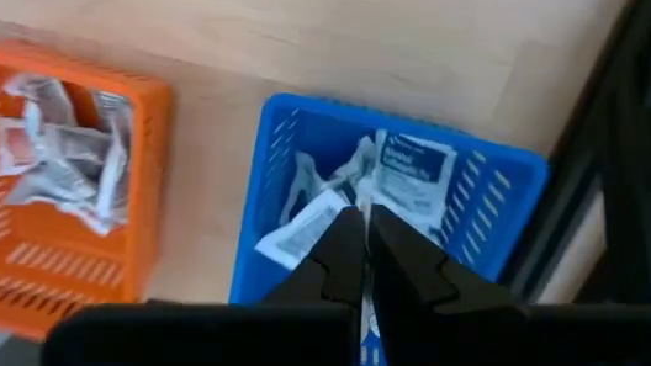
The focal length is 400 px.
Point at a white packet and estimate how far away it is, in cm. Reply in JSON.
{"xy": [301, 231], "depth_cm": 19.1}
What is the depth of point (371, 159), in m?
0.197
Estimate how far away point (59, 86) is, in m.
0.199
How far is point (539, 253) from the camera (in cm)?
21.1
